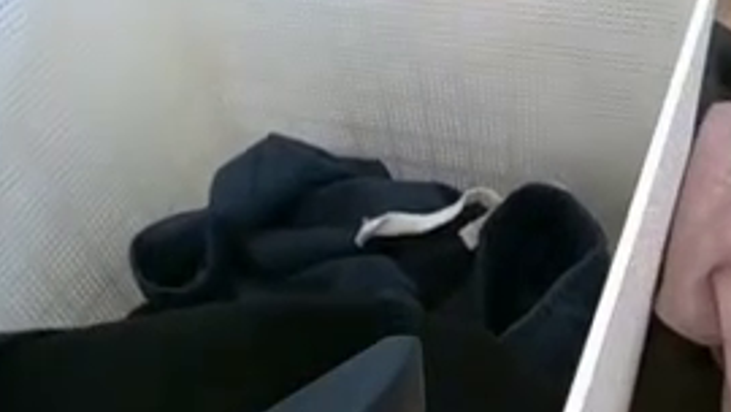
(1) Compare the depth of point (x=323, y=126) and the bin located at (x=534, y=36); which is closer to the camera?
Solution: the bin located at (x=534, y=36)
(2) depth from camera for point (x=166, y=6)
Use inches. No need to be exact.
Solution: 18 inches
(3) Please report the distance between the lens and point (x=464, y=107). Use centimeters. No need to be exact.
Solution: 43 centimeters
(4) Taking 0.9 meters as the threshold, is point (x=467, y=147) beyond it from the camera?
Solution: no
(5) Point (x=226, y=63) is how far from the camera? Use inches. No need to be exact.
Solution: 19 inches
